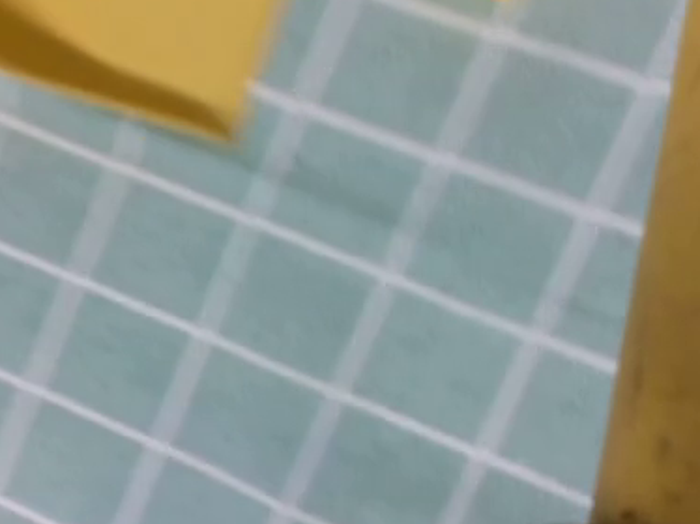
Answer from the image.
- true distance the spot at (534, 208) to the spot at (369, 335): 6.3 cm
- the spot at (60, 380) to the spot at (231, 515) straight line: 7.2 cm
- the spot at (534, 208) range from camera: 34.7 cm
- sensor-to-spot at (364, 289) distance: 35.5 cm
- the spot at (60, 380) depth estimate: 37.0 cm
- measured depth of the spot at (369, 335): 35.4 cm
